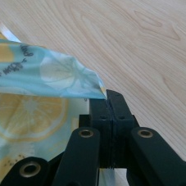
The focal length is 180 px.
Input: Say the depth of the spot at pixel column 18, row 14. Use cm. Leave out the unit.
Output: 21.2
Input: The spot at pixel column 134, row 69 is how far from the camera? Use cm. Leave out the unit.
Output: 17.7
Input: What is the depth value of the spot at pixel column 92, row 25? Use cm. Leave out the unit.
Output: 20.1
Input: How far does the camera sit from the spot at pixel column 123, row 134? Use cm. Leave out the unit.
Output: 7.9
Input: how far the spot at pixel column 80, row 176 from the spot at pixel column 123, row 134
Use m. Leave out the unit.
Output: 0.034
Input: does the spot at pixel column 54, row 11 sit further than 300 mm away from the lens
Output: Nope.
